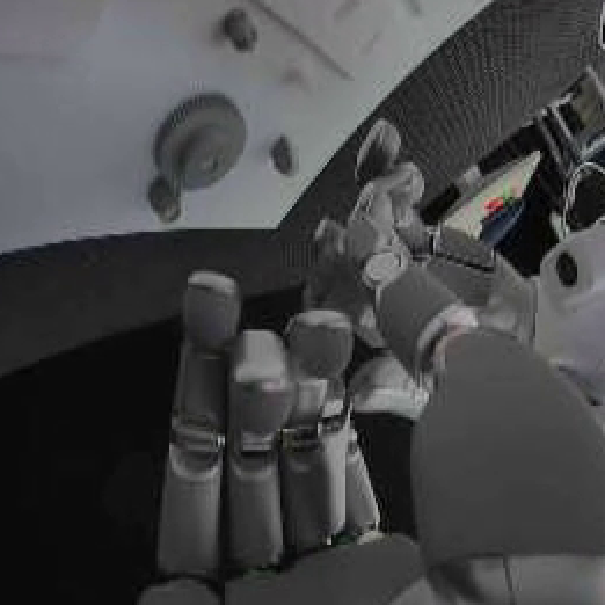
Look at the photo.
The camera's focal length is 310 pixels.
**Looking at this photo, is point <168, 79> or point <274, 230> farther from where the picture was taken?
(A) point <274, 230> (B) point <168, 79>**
(A) point <274, 230>

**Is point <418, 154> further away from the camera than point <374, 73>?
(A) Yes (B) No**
(A) Yes

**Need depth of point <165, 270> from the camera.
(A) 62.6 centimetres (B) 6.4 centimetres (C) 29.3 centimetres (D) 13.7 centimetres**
(C) 29.3 centimetres

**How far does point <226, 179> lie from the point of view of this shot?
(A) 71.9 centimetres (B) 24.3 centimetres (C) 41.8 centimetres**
(B) 24.3 centimetres

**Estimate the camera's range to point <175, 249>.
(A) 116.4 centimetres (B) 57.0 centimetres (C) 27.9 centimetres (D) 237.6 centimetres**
(C) 27.9 centimetres

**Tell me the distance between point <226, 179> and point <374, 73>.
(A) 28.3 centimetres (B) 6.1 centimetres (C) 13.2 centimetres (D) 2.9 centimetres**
(C) 13.2 centimetres

